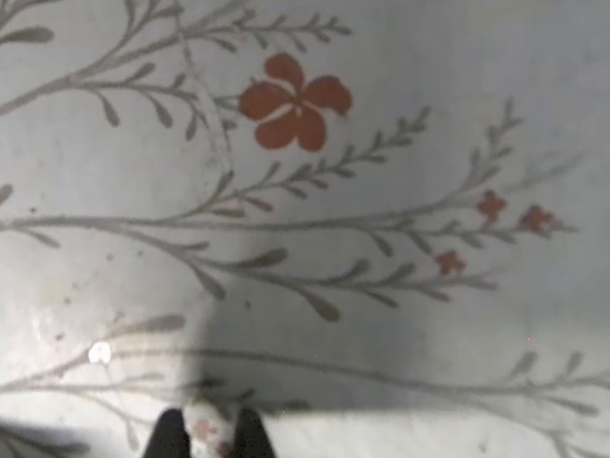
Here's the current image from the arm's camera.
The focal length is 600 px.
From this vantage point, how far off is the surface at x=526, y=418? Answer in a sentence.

The depth is 11.0cm.

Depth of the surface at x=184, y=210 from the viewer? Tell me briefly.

About 9.3cm.

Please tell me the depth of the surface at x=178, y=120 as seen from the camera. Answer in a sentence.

The surface at x=178, y=120 sits about 8.7cm away.

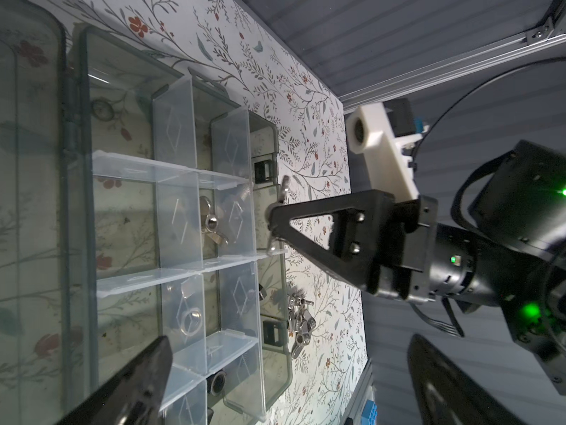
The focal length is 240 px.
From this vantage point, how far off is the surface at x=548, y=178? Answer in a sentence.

The depth is 14.4cm.

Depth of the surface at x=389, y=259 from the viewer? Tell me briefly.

About 16.3cm.

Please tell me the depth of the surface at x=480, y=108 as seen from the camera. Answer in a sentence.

The surface at x=480, y=108 sits about 55.5cm away.

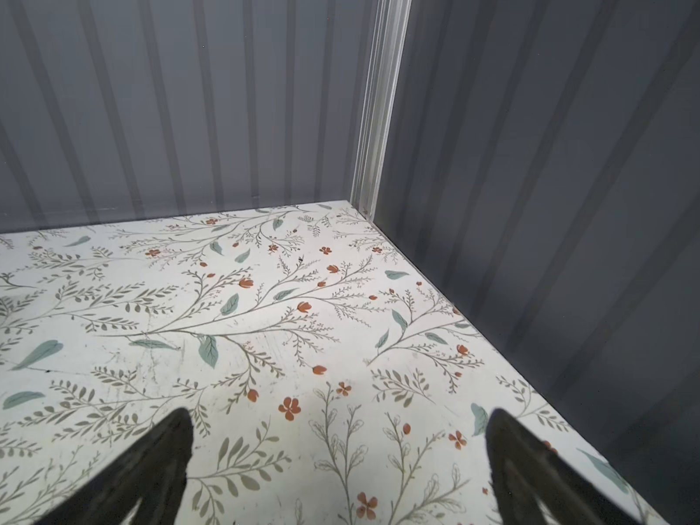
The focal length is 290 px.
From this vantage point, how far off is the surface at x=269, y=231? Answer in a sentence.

The depth is 42.2cm.

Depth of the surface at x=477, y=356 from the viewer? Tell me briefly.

About 29.5cm.

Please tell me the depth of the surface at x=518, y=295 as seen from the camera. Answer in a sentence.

The surface at x=518, y=295 sits about 32.7cm away.

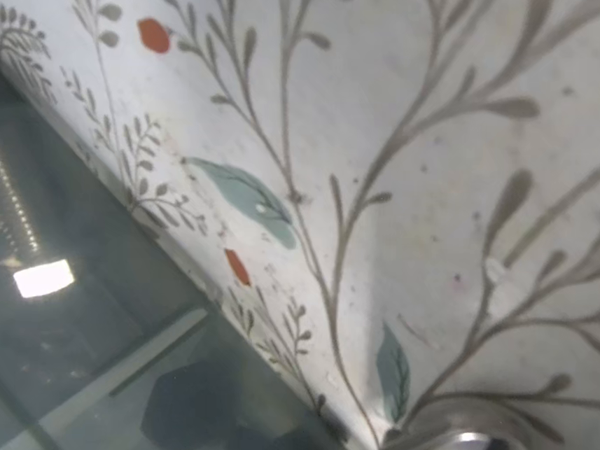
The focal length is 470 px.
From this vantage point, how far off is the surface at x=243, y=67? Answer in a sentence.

The depth is 8.4cm.

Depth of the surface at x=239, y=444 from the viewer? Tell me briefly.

About 11.5cm.

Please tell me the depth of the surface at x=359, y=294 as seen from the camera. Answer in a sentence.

The surface at x=359, y=294 sits about 9.1cm away.

